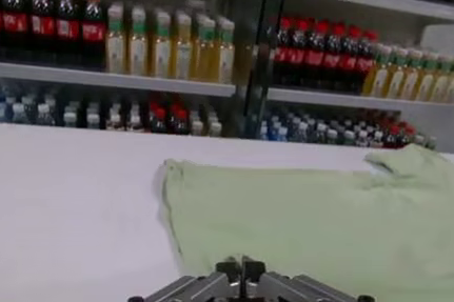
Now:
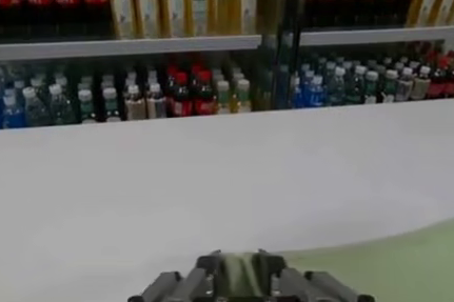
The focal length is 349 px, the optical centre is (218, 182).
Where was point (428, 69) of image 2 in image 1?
[381, 134]
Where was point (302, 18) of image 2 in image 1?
[271, 76]
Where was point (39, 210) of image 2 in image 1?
[11, 174]
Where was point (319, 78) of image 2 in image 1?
[284, 129]
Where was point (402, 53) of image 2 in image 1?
[362, 118]
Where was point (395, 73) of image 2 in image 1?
[353, 134]
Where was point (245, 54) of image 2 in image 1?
[223, 103]
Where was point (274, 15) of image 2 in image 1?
[247, 70]
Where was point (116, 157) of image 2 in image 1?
[80, 149]
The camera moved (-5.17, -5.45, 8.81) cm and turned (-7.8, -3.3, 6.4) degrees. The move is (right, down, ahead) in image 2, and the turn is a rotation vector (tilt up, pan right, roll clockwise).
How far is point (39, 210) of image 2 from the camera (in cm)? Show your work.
Match in image 1: (11, 174)
Lens distortion: small
With the camera's turn undone = (11, 174) rotated by (7.8, 3.3, -6.4) degrees = (34, 149)
Disparity in y = 149 - 210 = -61 px
Pixels from centre = 149 - 182 = -33 px
Depth = (focal length × move down - pixels from centre × move ahead) / disparity = (349 × (-5.45) - (-33) × 8.81) / (-61) = (-1902.05 - (-290.73)) / (-61) = -1611.32 / (-61) = 26.4 cm
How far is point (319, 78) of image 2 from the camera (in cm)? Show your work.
Match in image 1: (284, 129)
Lens distortion: small
With the camera's turn undone = (284, 129) rotated by (7.8, 3.3, -6.4) degrees = (298, 70)
Disparity in x = 298 - 319 = -21 px
Pixels from centre = 298 - 218 = 80 px
Depth = (focal length × move right - pixels from centre × move ahead) / disparity = (349 × (-5.17) - 80 × 8.81) / (-21) = (-1804.33 - 704.8) / (-21) = -2509.13 / (-21) = 119.5 cm
